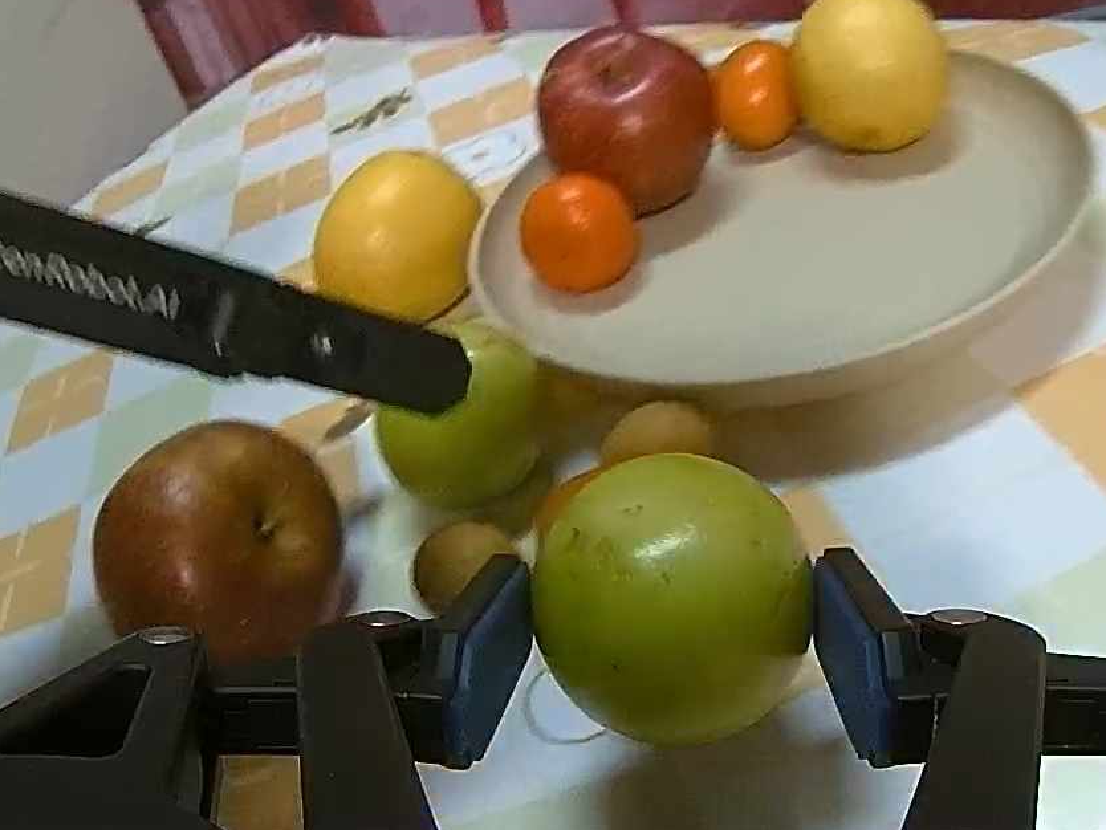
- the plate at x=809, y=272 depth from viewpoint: 12 inches
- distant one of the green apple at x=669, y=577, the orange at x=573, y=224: the orange
